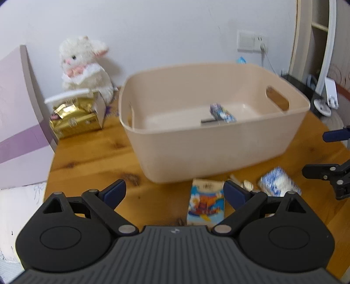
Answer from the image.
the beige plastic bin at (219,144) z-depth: 187mm
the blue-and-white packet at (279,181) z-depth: 210mm
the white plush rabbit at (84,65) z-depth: 359mm
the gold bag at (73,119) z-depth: 329mm
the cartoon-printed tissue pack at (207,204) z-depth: 199mm
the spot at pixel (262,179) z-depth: 220mm
